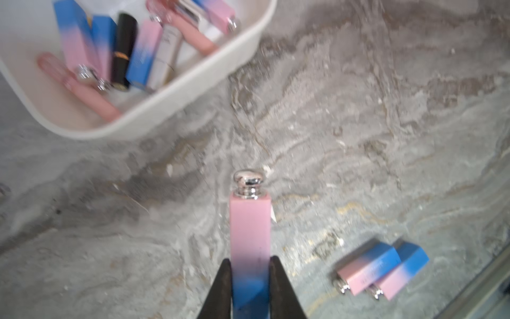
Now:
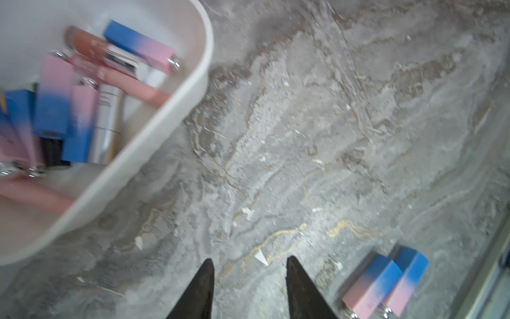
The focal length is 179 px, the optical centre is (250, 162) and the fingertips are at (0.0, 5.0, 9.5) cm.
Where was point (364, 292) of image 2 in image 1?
[360, 268]
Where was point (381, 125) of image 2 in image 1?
[408, 125]
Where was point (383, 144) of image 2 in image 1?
[406, 143]
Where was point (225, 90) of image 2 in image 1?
[270, 58]
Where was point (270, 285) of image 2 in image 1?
[274, 240]
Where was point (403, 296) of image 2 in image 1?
[397, 283]
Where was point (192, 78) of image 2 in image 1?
[246, 34]
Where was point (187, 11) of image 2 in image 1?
out of view
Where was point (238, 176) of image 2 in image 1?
[265, 136]
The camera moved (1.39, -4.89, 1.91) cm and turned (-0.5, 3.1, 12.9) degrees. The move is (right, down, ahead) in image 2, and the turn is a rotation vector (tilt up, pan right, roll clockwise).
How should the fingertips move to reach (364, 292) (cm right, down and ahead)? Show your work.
Same point in image 1: (360, 268)
Lens distortion: small
Corrected for the turn = (360, 268) rotated by (0.5, -3.1, -12.9) degrees = (366, 237)
Shift in y = 237 - 292 = -55 px
Pixels from centre = 237 - 162 = 75 px
Depth = (focal length · move down - pixels from centre · move ahead) / shift = (179 · (-4.89) - 75 · 1.91) / (-55) = (-875.31 - 143.25) / (-55) = -1018.56 / (-55) = 18.5 cm
Right of the camera ≈ 11.9 cm
Down from the camera ≈ 12.5 cm
From the fingertips = (right, down, depth) - fingertips = (11.9, 12.5, 18.5) - (0.0, 5.0, 9.5) = (11.9, 7.5, 9.0) cm
Is that point where the fingertips would close? no
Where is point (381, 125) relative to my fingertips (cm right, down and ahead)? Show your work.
Same point in image 1: (408, 125)
Lens distortion: small
Corrected for the turn = (408, 125) rotated by (0.5, -3.1, -12.9) degrees = (380, 93)
Shift in y = 93 - 125 = -32 px
Pixels from centre = 93 - 162 = -69 px
Depth = (focal length · move down - pixels from centre · move ahead) / shift = (179 · (-4.89) - (-69) · 1.91) / (-32) = (-875.31 - (-131.79)) / (-32) = -743.52 / (-32) = 23.2 cm
Right of the camera ≈ 17.1 cm
Down from the camera ≈ -4.6 cm
From the fingertips = (right, down, depth) - fingertips = (17.1, -4.6, 23.2) - (0.0, 5.0, 9.5) = (17.1, -9.6, 13.7) cm
Is that point where the fingertips would close? no
